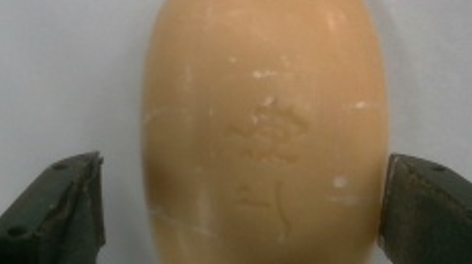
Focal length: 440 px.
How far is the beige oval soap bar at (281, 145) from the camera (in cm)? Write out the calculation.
Actual span ~ 5.3 cm
Opposite edges: (143, 145), (385, 145)
Apparent span = 385 - 143 = 242 px
Distance = focal length * actual span / apparent span = 440 * 5.3 / 242 = 9.6 cm
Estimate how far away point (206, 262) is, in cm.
10.5
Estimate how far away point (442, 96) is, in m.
0.114
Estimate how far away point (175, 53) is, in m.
0.098
